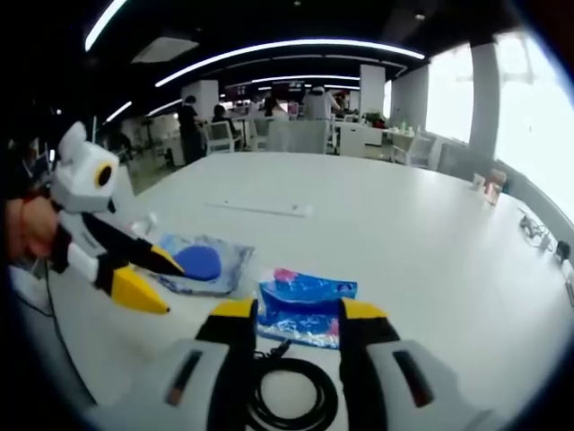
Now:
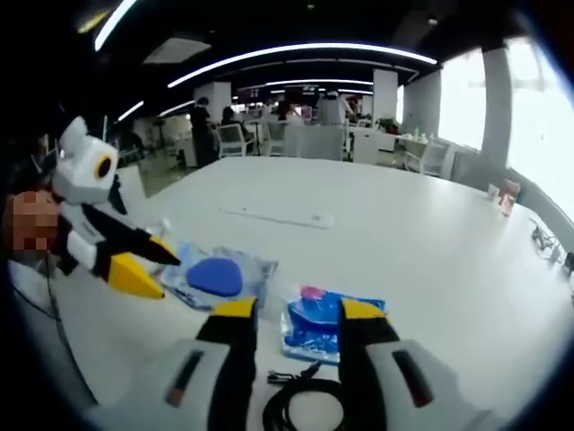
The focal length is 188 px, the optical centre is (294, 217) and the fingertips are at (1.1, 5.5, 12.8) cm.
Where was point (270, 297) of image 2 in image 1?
[244, 279]
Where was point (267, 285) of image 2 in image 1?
[242, 268]
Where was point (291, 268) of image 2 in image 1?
[268, 254]
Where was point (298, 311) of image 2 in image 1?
[269, 290]
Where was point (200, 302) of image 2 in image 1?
[181, 286]
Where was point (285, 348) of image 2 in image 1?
[258, 328]
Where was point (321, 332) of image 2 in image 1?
[293, 312]
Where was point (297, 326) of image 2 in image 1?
[269, 306]
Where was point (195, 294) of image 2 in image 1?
[177, 280]
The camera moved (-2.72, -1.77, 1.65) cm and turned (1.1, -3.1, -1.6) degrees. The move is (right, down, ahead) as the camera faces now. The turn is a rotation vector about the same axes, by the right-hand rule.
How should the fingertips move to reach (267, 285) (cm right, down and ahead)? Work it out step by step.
Match in image 1: (242, 268)
Lens distortion: too large to triangulate
Depth ~ 26.3 cm
Right of the camera ~ -4.0 cm
Down from the camera ~ 9.9 cm
Offset = (right, down, depth) - fingertips = (-4.0, 9.9, 26.3) - (1.1, 5.5, 12.8) = (-5.1, 4.4, 13.5) cm
Between the fingers? no
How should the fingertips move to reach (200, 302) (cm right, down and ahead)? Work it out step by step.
Match in image 1: (181, 286)
Lens distortion: too large to triangulate
Depth ~ 24.8 cm
Right of the camera ~ -14.9 cm
Down from the camera ~ 13.3 cm
Offset = (right, down, depth) - fingertips = (-14.9, 13.3, 24.8) - (1.1, 5.5, 12.8) = (-16.0, 7.8, 12.0) cm
Between the fingers? no
